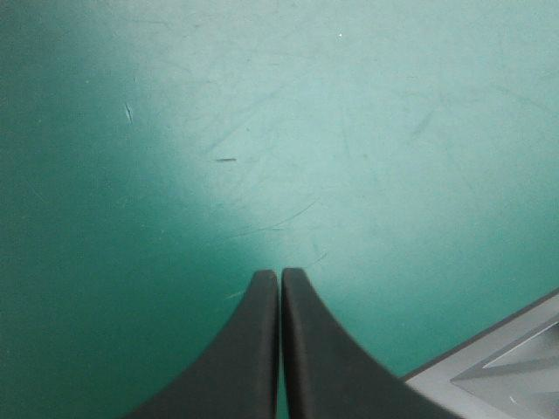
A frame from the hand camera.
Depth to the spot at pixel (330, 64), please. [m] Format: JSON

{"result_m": 0.210}

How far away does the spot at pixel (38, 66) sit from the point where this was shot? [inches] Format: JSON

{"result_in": 7.7}

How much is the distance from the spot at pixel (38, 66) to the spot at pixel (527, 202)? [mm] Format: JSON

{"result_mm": 238}

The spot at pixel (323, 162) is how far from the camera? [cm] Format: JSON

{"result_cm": 20.6}

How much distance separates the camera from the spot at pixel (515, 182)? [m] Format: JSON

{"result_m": 0.213}

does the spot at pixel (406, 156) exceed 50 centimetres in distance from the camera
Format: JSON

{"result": false}

